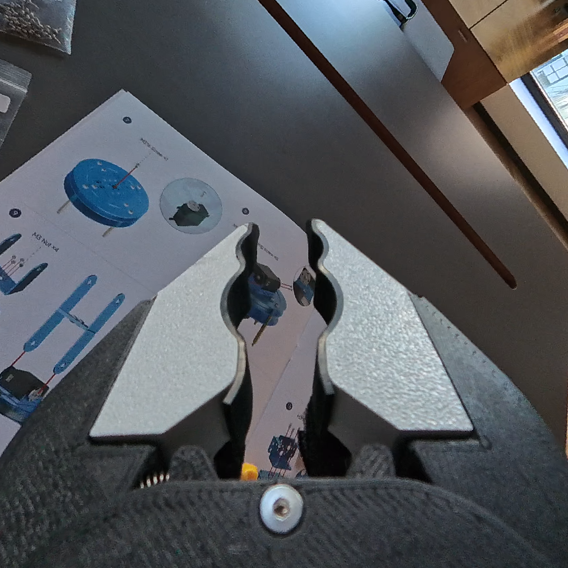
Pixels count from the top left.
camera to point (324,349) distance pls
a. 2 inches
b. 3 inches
b.

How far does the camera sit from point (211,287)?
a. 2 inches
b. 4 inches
b.

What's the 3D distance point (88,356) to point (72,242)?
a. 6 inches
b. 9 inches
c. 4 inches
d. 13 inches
a.

